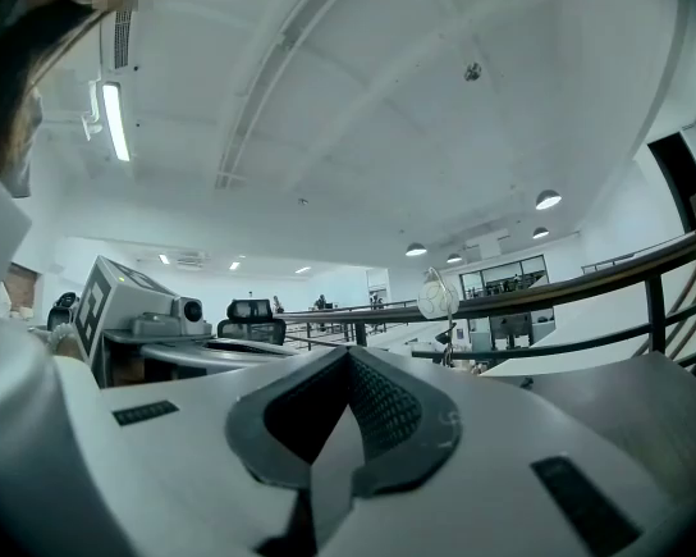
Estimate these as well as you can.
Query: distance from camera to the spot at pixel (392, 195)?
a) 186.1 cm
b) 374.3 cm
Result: b) 374.3 cm
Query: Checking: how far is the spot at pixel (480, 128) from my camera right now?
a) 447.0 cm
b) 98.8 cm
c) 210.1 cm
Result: c) 210.1 cm
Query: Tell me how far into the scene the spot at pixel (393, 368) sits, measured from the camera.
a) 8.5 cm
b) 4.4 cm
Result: a) 8.5 cm
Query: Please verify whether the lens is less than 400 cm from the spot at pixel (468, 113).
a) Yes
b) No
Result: a) Yes
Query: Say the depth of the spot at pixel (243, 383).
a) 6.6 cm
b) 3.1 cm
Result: a) 6.6 cm
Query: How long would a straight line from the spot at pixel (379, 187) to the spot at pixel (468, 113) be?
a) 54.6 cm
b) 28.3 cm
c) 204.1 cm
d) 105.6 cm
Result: c) 204.1 cm
